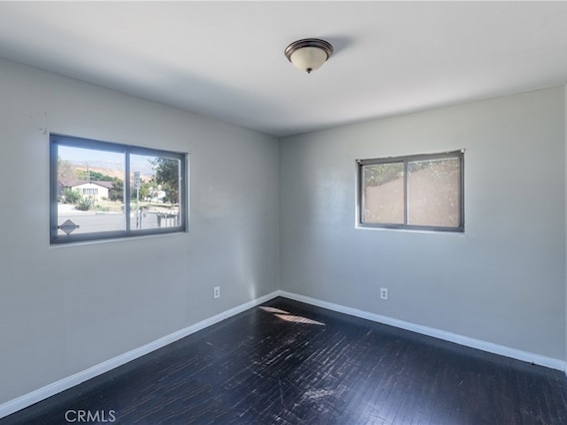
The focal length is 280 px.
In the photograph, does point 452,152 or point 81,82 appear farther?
point 452,152

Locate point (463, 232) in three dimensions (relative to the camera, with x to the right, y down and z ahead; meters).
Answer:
(1.86, 0.21, 2.90)

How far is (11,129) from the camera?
79.7 inches

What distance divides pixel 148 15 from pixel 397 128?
2693mm

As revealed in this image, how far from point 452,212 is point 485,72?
1392mm

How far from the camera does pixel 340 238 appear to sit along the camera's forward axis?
3774mm

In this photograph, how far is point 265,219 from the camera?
4.24 m

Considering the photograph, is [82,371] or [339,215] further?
[339,215]

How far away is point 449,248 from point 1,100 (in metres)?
3.99

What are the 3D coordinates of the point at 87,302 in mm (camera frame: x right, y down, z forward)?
(-1639, 756, 2398)

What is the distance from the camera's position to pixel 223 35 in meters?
1.71

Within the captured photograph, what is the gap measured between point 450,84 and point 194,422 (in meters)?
3.26

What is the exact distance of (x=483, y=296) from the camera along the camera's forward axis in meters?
2.77

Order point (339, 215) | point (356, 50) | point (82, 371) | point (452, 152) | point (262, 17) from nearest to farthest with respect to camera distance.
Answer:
point (262, 17) < point (356, 50) < point (82, 371) < point (452, 152) < point (339, 215)

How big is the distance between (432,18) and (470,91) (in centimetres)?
133

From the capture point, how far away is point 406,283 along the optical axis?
128 inches

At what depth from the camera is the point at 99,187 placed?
2529 mm

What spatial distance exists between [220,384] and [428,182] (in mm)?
2886

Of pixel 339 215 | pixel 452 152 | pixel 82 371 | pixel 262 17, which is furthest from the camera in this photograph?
pixel 339 215

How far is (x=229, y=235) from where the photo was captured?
369cm

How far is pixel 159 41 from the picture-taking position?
1788 millimetres

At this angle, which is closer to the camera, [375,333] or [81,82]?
[81,82]

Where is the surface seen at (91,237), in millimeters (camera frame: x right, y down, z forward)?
(-1655, 220, 2473)
